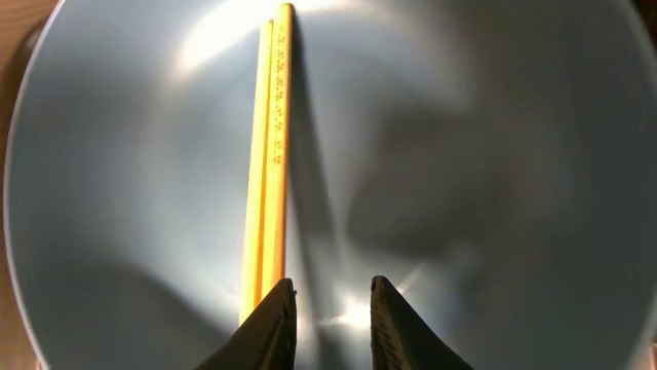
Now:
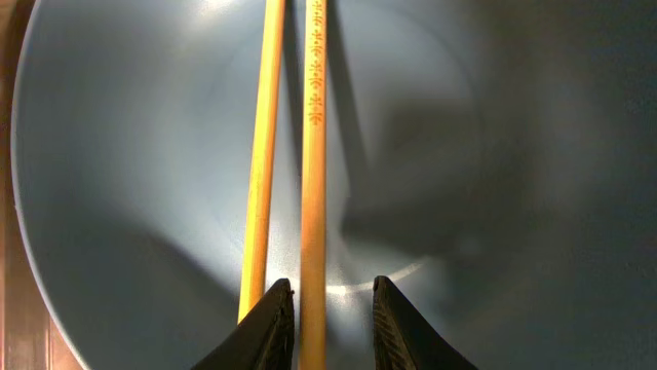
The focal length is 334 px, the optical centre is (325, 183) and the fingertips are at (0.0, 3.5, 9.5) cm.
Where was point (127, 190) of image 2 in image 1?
[117, 235]
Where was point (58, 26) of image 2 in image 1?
[49, 78]
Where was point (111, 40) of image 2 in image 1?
[99, 92]
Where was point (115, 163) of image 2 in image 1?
[105, 209]
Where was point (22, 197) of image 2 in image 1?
[12, 245]
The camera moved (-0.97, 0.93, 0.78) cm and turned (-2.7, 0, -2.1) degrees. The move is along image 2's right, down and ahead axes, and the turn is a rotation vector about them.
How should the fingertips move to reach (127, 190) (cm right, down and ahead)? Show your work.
Same point in image 1: (117, 235)
Lens distortion: small
Corrected for the turn = (117, 235) rotated by (2.7, 0, 2.1) degrees = (117, 211)
Parallax in y = 211 - 190 = 21 px
Pixels from centre = 211 - 183 = 28 px
Depth = (focal length * move down - pixels from centre * move ahead) / parallax = (334 * 0.93 - 28 * 0.78) / 21 = (310.62 - 21.84) / 21 = 288.78 / 21 = 13.8 cm
Right of the camera = (x - centre x) * depth / focal length = (127 - 325) * 13.8 / 334 = -8.2 cm
Down from the camera = (y - centre y) * depth / focal length = (190 - 183) * 13.8 / 334 = 0.3 cm
Offset = (right, down, depth) - fingertips = (-8.2, 0.3, 13.8) - (0.0, 3.5, 9.5) = (-8.2, -3.2, 4.3) cm
If I closed now, would that point be between the fingertips? no
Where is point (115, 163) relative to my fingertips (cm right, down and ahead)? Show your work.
Same point in image 1: (105, 209)
Lens distortion: small
Corrected for the turn = (105, 209) rotated by (2.7, 0, 2.1) degrees = (105, 185)
Parallax in y = 185 - 163 = 22 px
Pixels from centre = 185 - 183 = 2 px
Depth = (focal length * move down - pixels from centre * move ahead) / parallax = (334 * 0.93 - 2 * 0.78) / 22 = (310.62 - 1.56) / 22 = 309.06 / 22 = 14.0 cm
Right of the camera = (x - centre x) * depth / focal length = (115 - 325) * 14.0 / 334 = -8.8 cm
Down from the camera = (y - centre y) * depth / focal length = (163 - 183) * 14.0 / 334 = -0.8 cm
Offset = (right, down, depth) - fingertips = (-8.8, -0.8, 14.0) - (0.0, 3.5, 9.5) = (-8.8, -4.3, 4.5) cm
If I closed now, would that point be between the fingertips? no
